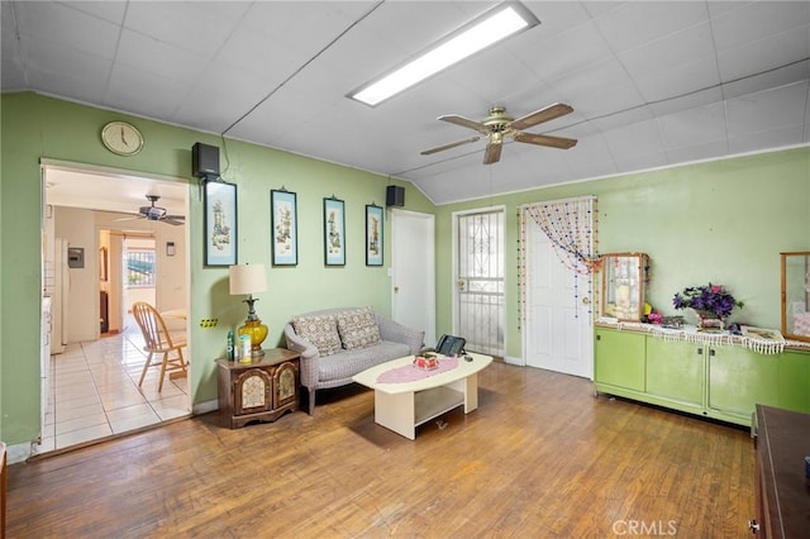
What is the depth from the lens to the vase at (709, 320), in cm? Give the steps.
Opposite edges: (697, 319), (725, 322)
Physical span parallel to the image plane ≈ 25.6 cm
Span in the image = √((725 − 697)² + (322 − 319)²) = 28 px
Focal length ≈ 350 px
Depth = focal length × physical span / span in the image = 350 × 25.6 / 28 = 320.0 cm
